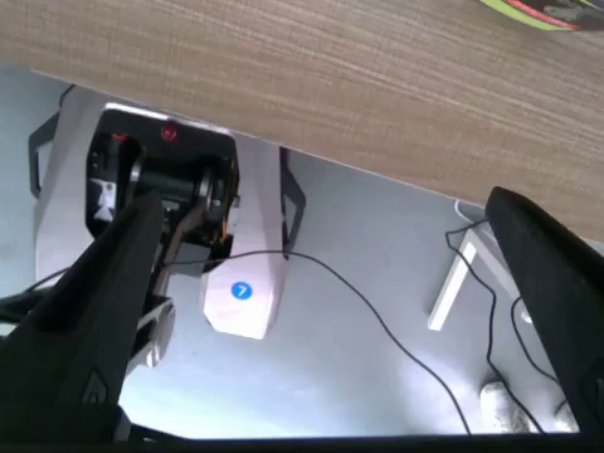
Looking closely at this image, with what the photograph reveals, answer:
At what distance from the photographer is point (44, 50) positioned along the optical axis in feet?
0.85

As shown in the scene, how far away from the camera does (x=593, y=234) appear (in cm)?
32.8

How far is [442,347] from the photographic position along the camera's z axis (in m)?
1.27

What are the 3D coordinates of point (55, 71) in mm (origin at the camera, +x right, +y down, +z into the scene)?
(-163, -103, 265)

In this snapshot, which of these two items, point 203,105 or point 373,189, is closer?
point 203,105

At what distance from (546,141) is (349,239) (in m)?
0.84

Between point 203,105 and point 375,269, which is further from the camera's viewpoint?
point 375,269

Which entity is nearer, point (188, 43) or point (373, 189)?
point (188, 43)

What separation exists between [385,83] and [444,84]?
3.9 cm

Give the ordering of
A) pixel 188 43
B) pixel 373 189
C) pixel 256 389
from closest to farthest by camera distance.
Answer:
pixel 188 43, pixel 373 189, pixel 256 389

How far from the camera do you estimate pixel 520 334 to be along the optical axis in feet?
4.10

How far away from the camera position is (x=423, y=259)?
1152 mm

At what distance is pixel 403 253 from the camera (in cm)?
114.4

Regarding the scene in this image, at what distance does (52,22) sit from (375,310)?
3.613 ft

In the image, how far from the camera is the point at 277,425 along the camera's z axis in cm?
140.9

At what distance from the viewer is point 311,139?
0.939 ft

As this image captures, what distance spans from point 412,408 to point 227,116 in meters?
1.35

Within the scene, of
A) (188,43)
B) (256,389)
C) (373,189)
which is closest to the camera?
(188,43)

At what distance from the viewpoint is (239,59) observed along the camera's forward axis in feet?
0.86

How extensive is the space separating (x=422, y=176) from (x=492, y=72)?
80 millimetres

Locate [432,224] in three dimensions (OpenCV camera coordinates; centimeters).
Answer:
(34.7, -0.6, 110.8)

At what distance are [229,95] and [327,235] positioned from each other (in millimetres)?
866

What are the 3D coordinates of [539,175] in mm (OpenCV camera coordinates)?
(172, -37, 302)
